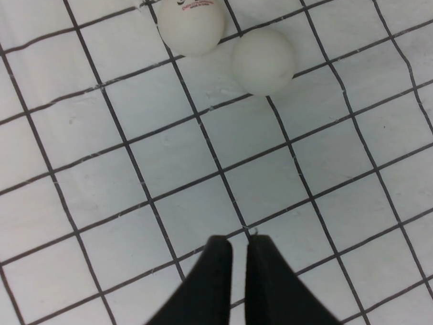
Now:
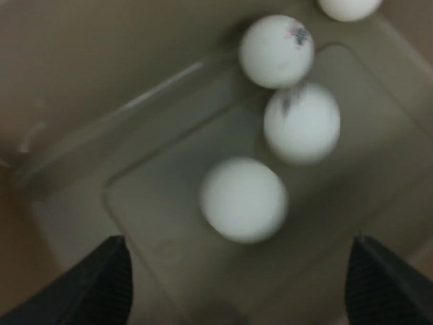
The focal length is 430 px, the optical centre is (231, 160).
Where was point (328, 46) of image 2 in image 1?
out of view
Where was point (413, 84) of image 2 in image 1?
out of view
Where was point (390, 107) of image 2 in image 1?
out of view
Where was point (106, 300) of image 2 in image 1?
on the gripper
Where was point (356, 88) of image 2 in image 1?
out of view
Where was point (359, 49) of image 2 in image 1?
out of view
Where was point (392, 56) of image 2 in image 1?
out of view
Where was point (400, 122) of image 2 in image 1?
out of view
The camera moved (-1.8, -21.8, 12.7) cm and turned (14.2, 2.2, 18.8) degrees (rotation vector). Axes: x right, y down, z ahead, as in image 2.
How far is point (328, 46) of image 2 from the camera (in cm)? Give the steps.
Same point in image 1: out of view, so can't triangulate
Depth ≈ 28.0 cm
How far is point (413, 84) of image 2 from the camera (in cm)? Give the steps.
Same point in image 1: out of view, so can't triangulate
Depth ≈ 27.4 cm
